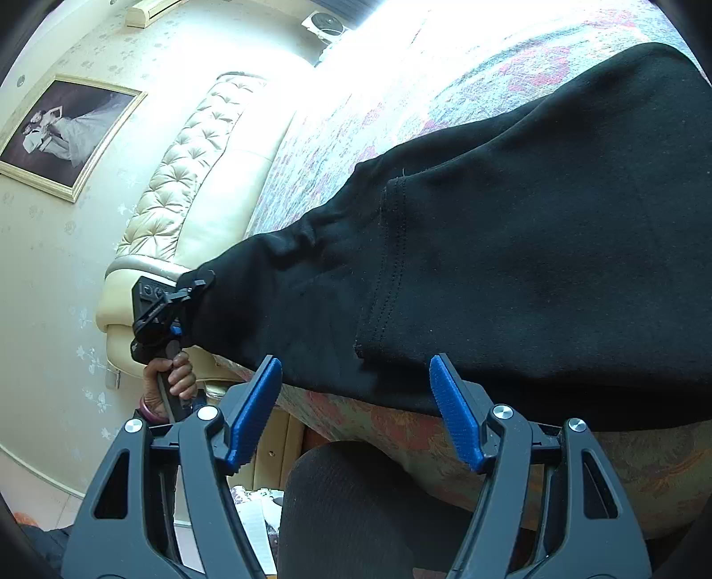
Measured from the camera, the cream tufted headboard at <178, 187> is 38.4 inches away.
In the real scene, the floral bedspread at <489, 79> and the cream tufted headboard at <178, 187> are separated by 49.3 inches, point to point.
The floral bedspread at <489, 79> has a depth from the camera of 6.7 inches.
